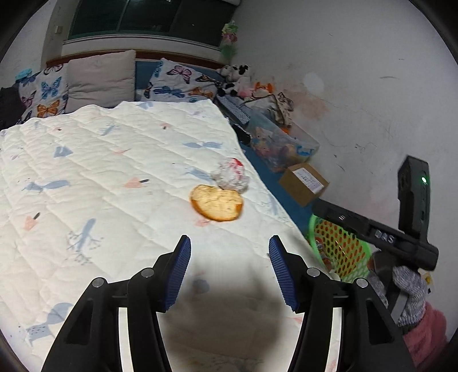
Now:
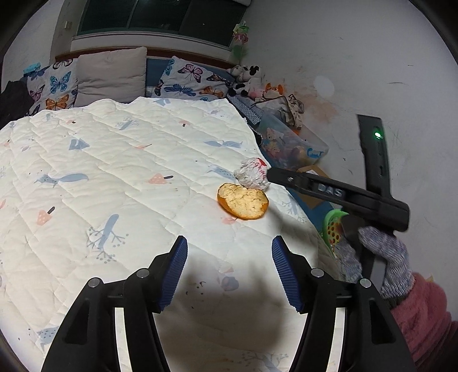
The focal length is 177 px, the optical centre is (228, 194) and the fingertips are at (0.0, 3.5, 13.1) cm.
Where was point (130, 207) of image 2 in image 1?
[107, 212]
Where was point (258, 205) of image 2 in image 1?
[233, 206]
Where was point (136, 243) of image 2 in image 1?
[110, 246]
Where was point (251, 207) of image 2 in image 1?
[226, 208]
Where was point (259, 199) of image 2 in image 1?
[234, 200]
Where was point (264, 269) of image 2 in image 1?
[238, 272]
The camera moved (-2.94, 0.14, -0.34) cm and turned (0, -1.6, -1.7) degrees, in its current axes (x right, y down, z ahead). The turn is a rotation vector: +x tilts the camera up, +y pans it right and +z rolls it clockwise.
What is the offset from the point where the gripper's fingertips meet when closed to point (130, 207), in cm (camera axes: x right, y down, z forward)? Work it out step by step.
In image 1: (107, 212)
Lens distortion: too large to triangulate
Estimated depth ≈ 19.1 cm
Right of the camera ≈ -11.9 cm
Down from the camera ≈ 1.6 cm
From the fingertips = (right, down, depth) - fingertips = (-11.9, 1.6, 19.1) - (0.0, 3.5, 13.1) = (-11.9, -1.9, 6.0) cm
Would closing now pinch that exact spot? no
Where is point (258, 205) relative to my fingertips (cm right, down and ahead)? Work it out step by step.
In image 1: (233, 206)
Lens distortion: too large to triangulate
Estimated depth ≈ 23.8 cm
Right of the camera = (x - centre x) × depth / focal length = (258 - 228) × 23.8 / 177 = 4.0 cm
Down from the camera = (y - centre y) × depth / focal length = (205 - 194) × 23.8 / 177 = 1.5 cm
From the fingertips = (right, down, depth) - fingertips = (4.0, 1.5, 23.8) - (0.0, 3.5, 13.1) = (4.0, -2.0, 10.7) cm
Would closing now pinch that exact spot? no
